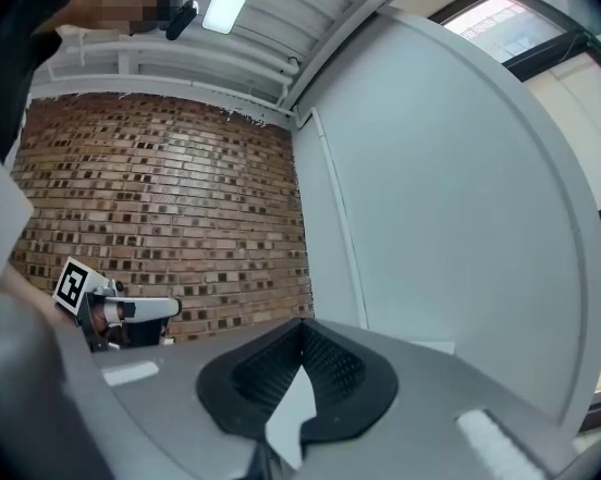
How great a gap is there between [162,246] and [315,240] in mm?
890

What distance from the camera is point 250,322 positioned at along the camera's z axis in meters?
0.83

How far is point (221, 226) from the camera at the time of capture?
0.89 m

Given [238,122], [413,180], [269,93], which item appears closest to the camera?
[413,180]

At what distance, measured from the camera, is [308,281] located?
3.640 feet

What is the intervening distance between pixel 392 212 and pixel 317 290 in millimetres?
666

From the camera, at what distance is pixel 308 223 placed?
1.16 meters

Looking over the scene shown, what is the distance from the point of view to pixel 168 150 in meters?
0.79

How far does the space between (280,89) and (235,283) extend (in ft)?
6.31

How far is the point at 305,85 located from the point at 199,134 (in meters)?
1.06

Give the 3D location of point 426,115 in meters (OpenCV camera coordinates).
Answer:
(0.529, -0.522, 0.477)

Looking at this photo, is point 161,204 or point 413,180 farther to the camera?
point 161,204

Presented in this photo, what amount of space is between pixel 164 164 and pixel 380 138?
47.84 inches

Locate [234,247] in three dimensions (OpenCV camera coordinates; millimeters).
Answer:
(-376, 45, 900)

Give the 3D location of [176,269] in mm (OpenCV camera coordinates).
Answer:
(-617, 150, 706)

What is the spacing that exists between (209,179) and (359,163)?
89.2 cm

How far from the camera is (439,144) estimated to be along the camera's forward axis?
456 mm

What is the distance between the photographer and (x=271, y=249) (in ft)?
3.37

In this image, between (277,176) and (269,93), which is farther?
(269,93)

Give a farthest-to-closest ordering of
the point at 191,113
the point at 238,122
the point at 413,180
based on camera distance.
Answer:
the point at 238,122 > the point at 191,113 > the point at 413,180

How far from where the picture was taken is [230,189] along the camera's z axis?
38.28 inches

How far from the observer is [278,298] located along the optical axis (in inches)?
37.75
